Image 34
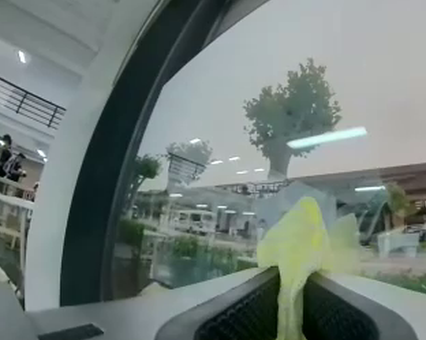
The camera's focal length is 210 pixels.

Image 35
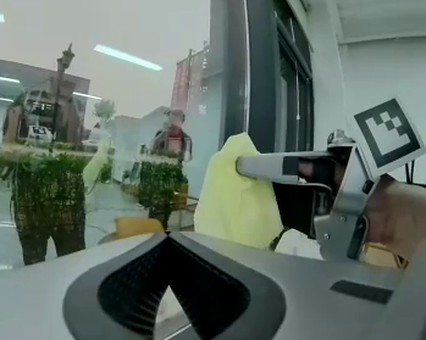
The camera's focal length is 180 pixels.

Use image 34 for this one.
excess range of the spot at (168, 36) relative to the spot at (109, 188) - 0.141 meters
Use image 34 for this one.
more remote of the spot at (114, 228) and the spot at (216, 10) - the spot at (216, 10)
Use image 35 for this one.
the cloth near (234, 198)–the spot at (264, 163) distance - 0.054 meters
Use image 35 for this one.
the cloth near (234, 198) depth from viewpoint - 0.229 meters
